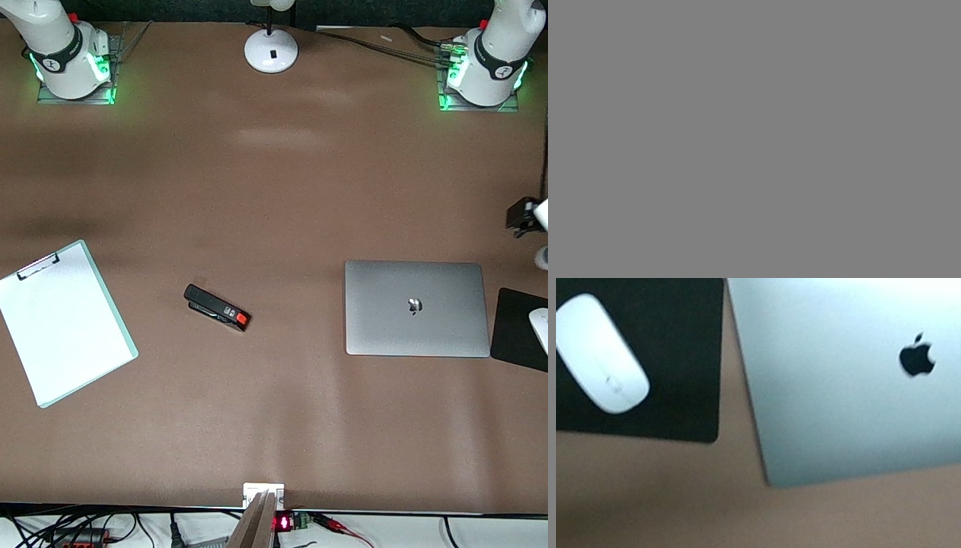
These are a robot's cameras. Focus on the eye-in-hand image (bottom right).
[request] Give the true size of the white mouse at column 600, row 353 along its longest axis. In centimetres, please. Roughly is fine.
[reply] 11 centimetres
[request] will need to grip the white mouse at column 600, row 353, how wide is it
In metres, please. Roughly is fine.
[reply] 0.06 metres
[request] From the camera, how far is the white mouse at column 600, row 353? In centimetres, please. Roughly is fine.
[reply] 50 centimetres
